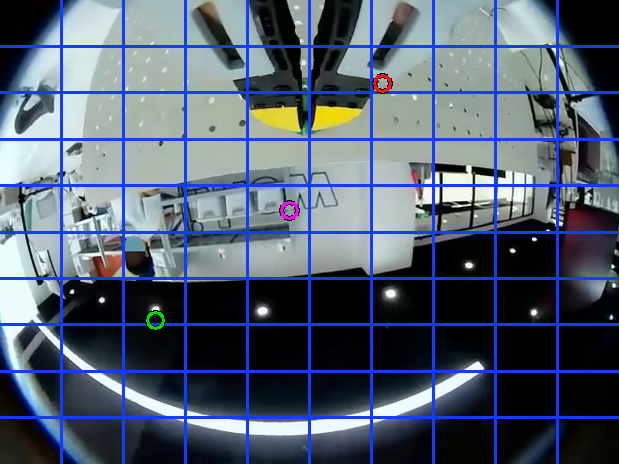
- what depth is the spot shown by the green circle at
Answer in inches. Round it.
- 94 inches
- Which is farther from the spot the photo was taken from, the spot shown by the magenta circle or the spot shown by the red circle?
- The spot shown by the magenta circle
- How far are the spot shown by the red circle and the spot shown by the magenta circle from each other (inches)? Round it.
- 76 inches
